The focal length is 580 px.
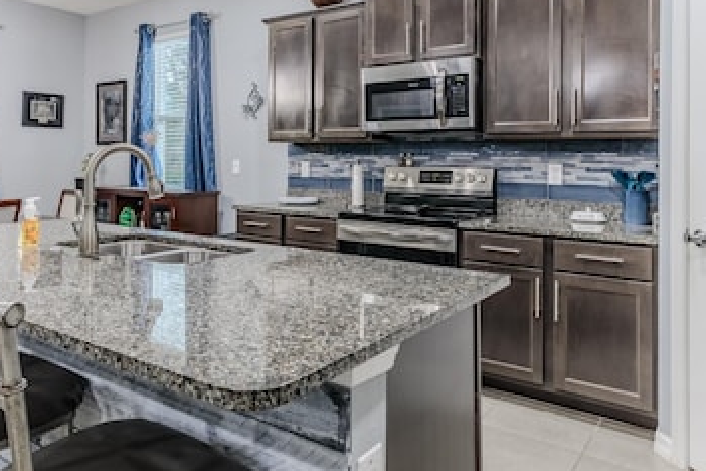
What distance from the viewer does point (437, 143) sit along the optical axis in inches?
155

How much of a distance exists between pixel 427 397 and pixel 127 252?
1.29 meters

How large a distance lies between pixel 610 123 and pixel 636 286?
839mm

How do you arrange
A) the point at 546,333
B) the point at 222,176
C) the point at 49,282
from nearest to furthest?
1. the point at 49,282
2. the point at 546,333
3. the point at 222,176

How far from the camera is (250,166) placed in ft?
16.5

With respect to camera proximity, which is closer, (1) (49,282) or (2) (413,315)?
(2) (413,315)

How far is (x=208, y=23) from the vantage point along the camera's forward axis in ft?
16.5

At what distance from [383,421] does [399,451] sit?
0.49 feet

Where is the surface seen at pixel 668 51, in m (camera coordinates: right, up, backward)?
(1.34, 0.79, -2.48)

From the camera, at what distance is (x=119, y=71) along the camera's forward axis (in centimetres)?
595

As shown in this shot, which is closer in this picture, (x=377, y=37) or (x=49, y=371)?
(x=49, y=371)

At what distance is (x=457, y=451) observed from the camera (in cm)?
155

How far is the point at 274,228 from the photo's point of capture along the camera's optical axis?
4.12 m

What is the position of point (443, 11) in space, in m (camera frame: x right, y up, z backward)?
(0.54, 1.35, -3.42)

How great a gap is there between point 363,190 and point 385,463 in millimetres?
3131

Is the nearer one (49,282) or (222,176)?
(49,282)

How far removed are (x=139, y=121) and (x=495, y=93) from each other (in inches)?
144

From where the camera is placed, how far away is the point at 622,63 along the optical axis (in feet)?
9.67

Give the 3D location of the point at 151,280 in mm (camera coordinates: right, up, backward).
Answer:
(-535, -115, -1535)

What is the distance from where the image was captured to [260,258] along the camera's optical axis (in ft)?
6.28

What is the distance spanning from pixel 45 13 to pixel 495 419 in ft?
19.1

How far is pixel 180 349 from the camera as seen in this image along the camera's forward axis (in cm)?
97

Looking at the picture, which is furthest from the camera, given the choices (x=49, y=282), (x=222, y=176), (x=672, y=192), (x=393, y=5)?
(x=222, y=176)
